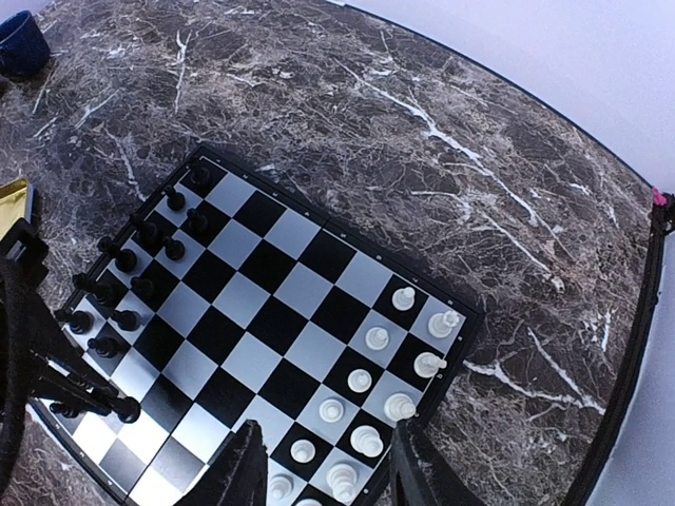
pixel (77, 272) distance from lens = 27.3 cm.
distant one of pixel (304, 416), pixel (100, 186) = Pixel (100, 186).
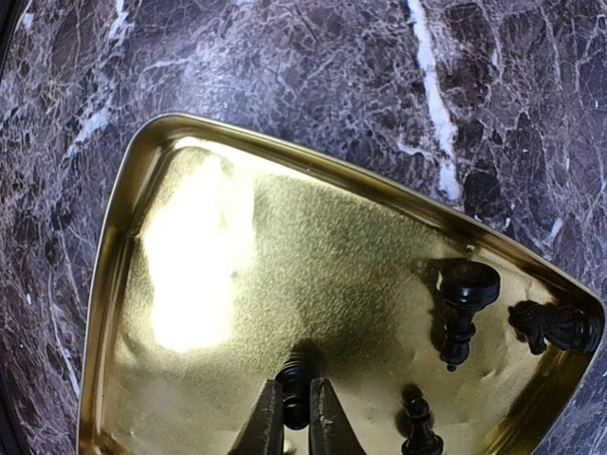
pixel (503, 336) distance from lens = 9.3 cm.
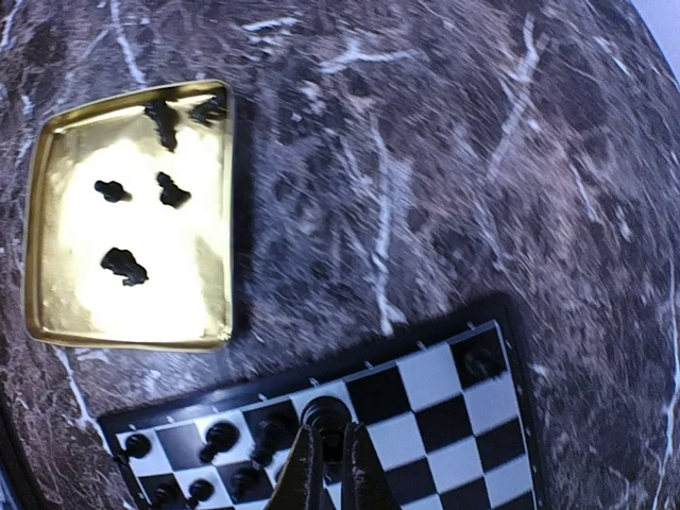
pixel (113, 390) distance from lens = 21.4 cm.
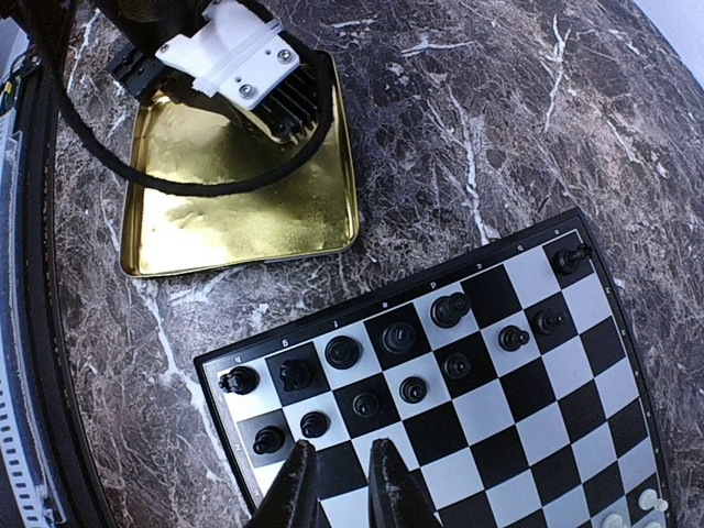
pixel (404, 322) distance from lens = 21.6 cm.
